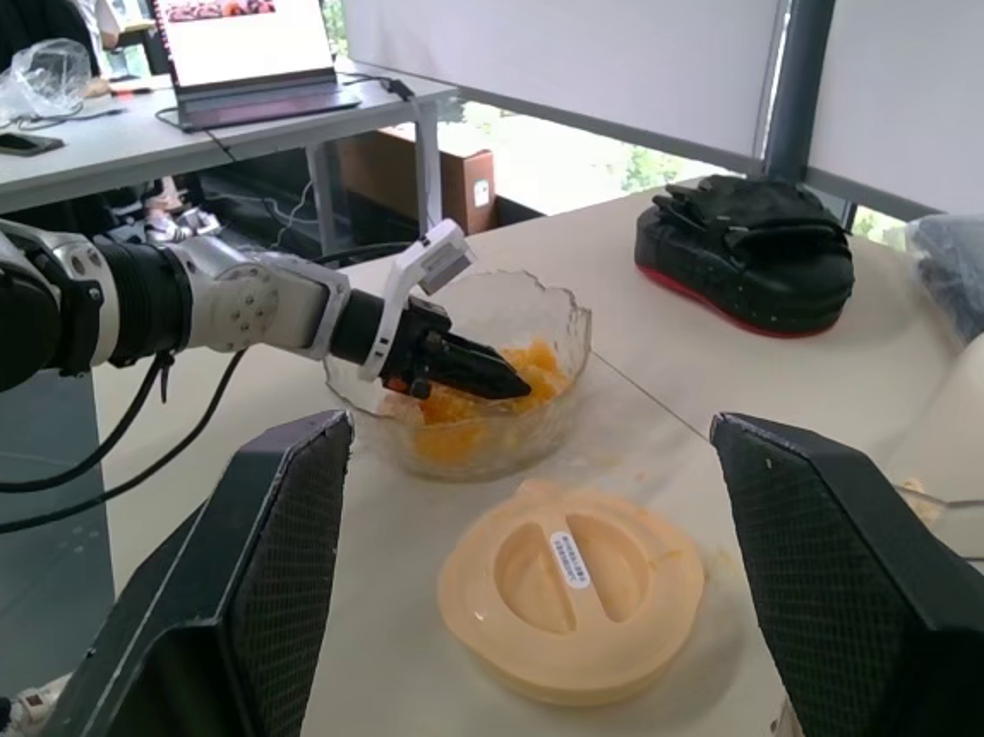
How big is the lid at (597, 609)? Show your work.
Physical size: about 12.3 cm
Edges: (466, 531), (672, 654)
Size in the image = sqrt((672 - 466)^2 + (654 - 531)^2) = 240 px
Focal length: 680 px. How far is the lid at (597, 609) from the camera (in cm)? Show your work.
Distance = focal length * physical size / size in the image = 680 * 12.3 / 240 = 34.9 cm
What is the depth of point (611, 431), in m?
0.483
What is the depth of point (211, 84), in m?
1.288
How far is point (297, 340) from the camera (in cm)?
40.1
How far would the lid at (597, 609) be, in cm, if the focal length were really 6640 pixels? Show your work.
Distance = focal length * physical size / size in the image = 6640 * 12.3 / 240 = 340.3 cm
